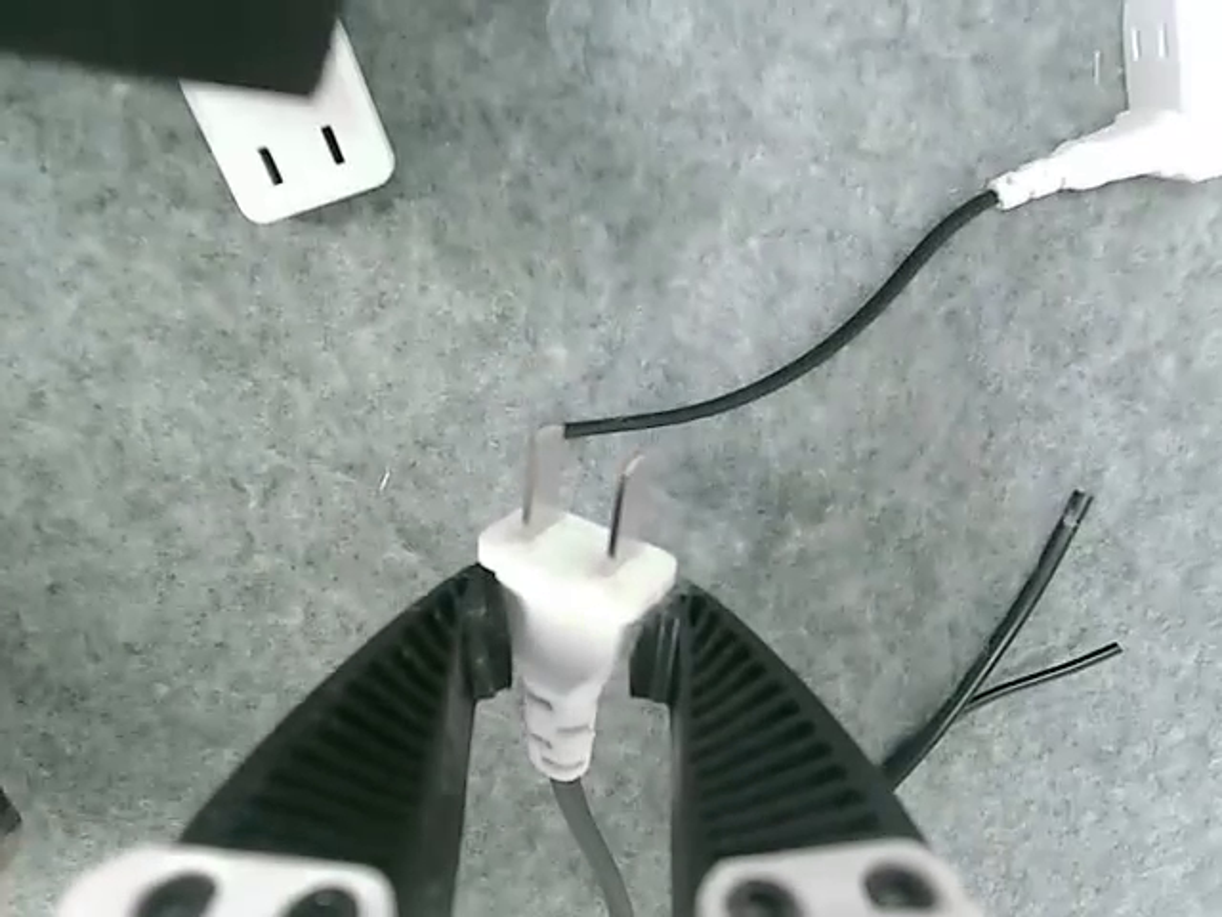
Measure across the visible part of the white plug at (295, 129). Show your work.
True size ≈ 3.0 cm
Opposite edges: (217, 159), (370, 101)
Apparent size = sqrt((370 - 217)^2 + (159 - 101)^2) = 164 px
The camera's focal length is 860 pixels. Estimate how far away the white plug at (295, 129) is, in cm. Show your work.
Depth = focal length * true size / apparent size = 860 * 3.0 / 164 = 15.7 cm
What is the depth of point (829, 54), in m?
0.195
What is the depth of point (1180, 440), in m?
0.256
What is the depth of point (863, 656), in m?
0.258
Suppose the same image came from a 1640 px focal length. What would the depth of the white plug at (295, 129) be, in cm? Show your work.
Depth = focal length * true size / apparent size = 1640 * 3.0 / 164 = 30.0 cm
